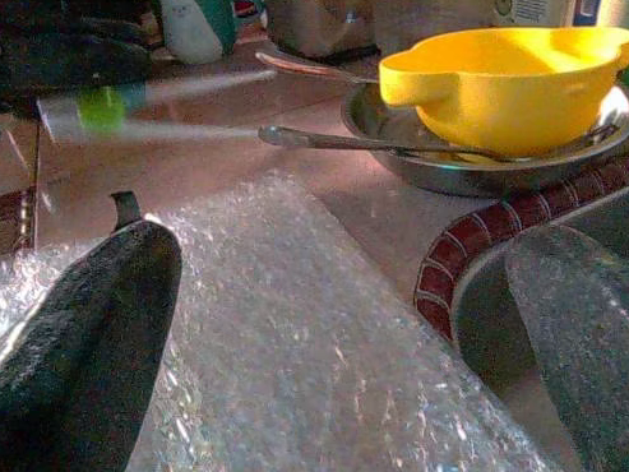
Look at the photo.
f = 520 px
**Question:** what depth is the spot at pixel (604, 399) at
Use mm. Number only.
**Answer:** 71

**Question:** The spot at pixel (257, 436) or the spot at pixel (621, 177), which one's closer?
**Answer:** spot at pixel (257, 436)

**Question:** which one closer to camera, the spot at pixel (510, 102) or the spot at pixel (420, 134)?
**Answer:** spot at pixel (510, 102)

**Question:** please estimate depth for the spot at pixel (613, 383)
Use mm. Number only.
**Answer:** 69

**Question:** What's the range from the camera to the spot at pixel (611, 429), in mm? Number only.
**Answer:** 69

